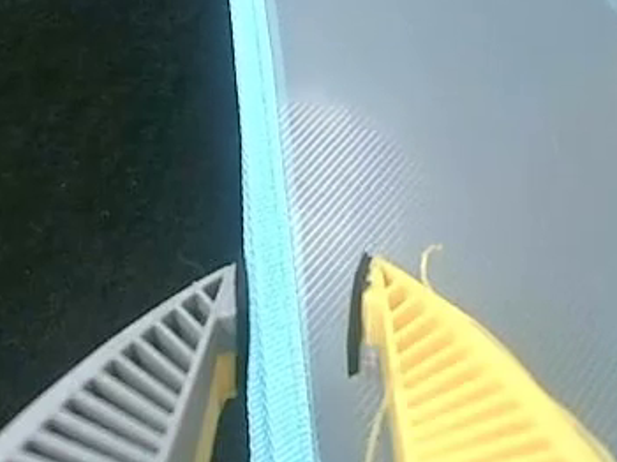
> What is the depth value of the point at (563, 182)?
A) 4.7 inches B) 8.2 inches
B)
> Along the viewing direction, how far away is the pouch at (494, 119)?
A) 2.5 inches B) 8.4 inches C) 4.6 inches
B)
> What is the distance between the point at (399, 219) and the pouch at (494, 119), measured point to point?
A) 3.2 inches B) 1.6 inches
B)
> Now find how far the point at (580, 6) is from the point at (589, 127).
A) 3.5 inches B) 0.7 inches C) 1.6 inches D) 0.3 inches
C)
